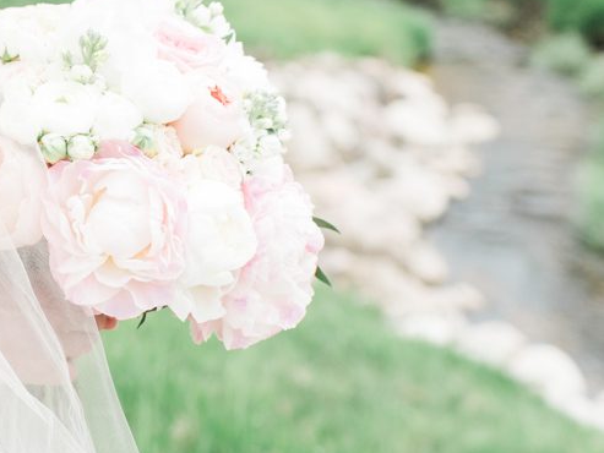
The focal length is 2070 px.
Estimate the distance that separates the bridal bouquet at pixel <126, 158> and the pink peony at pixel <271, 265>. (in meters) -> 0.11 m
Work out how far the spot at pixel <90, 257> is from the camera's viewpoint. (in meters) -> 1.19 m
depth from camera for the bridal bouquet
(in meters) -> 1.22 m
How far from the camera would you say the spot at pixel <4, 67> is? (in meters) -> 1.27 m
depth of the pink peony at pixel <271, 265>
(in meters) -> 1.25 m
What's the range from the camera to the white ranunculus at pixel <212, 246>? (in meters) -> 1.21 m
